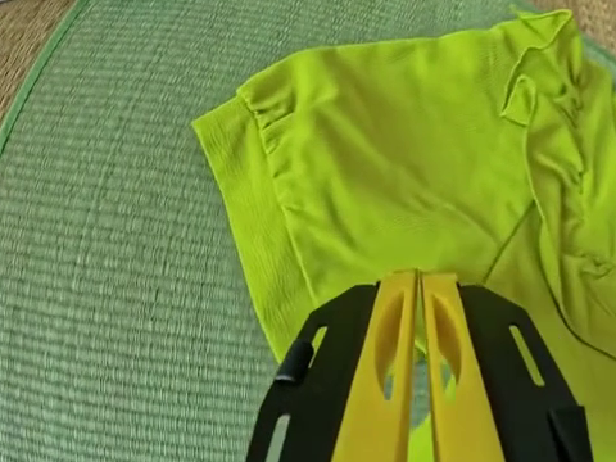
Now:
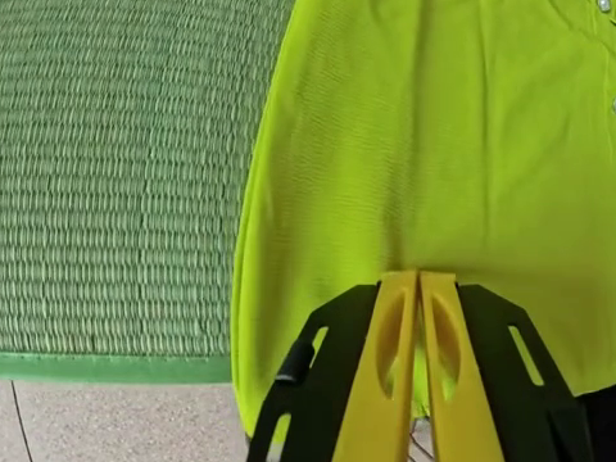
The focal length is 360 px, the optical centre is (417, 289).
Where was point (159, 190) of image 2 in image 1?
out of view
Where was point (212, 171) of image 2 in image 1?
out of view
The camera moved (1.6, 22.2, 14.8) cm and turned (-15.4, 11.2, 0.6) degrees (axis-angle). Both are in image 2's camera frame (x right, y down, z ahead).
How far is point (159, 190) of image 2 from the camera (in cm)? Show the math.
In image 1: out of view, so can't triangulate
Depth ~ 14.0 cm
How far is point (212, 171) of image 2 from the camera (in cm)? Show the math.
In image 1: out of view, so can't triangulate
Depth ~ 15.3 cm
